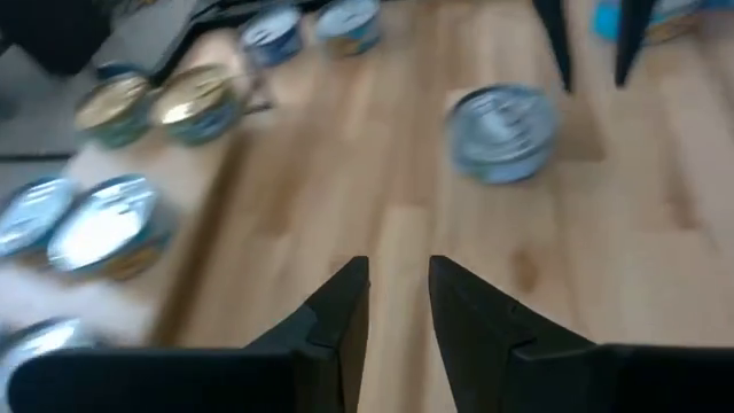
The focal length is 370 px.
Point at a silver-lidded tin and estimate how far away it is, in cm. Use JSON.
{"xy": [39, 204], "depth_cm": 31.9}
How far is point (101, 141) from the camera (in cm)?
39.0
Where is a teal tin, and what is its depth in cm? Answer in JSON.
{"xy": [112, 108], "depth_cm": 37.9}
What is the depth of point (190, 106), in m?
0.348
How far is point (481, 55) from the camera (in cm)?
40.1
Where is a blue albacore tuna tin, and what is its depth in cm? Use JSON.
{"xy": [271, 40], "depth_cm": 47.4}
